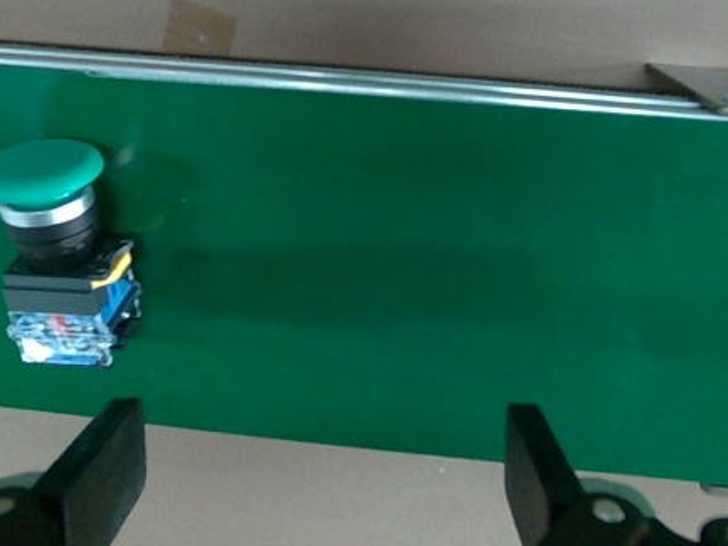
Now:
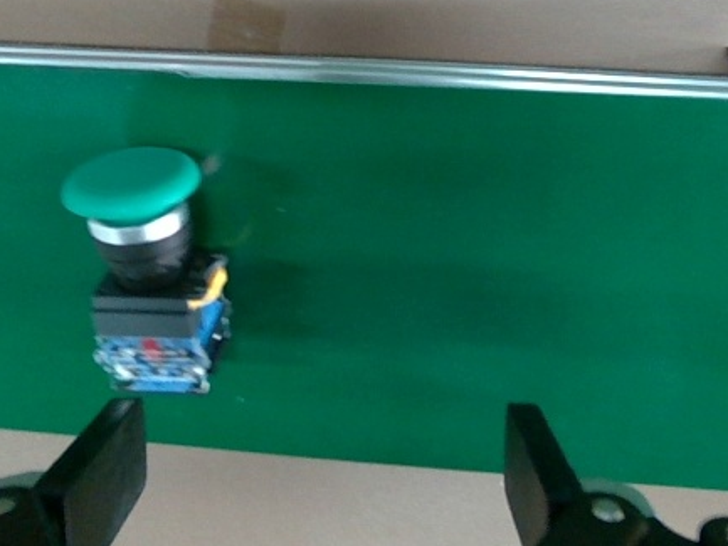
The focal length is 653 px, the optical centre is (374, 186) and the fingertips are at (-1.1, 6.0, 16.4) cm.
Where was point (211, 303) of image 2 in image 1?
[114, 284]
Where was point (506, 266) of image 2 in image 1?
[424, 259]
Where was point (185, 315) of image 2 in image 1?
[88, 294]
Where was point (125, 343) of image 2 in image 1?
[35, 319]
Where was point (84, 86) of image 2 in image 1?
[0, 82]
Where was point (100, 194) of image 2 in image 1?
[5, 181]
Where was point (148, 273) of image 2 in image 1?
[53, 254]
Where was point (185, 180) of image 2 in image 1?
[87, 171]
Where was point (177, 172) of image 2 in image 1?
[80, 163]
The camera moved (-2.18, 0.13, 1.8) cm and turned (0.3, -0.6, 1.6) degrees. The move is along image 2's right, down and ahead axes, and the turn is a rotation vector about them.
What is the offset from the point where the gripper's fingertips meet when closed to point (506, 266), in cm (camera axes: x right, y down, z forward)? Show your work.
Same point in image 1: (424, 259)
Lens distortion: small
Without the rotation = (424, 259) rotated by (-0.3, 0.6, -1.6) degrees = (433, 261)
Shift in x = 433 - 506 = -73 px
Pixels from centre = 433 - 374 = 59 px
Depth = (focal length * move right - pixels from centre * move ahead) / shift = (653 * (-2.18) - 59 * 1.8) / (-73) = (-1423.54 - 106.2) / (-73) = -1529.74 / (-73) = 21.0 cm
Right of the camera = (x - centre x) * depth / focal length = (506 - 374) * 21.0 / 653 = 4.2 cm
Down from the camera = (y - centre y) * depth / focal length = (266 - 186) * 21.0 / 653 = 2.6 cm
From the fingertips = (right, down, depth) - fingertips = (4.2, 2.6, 21.0) - (-1.1, 6.0, 16.4) = (5.3, -3.4, 4.6) cm
Would closing now pinch that exact spot? no
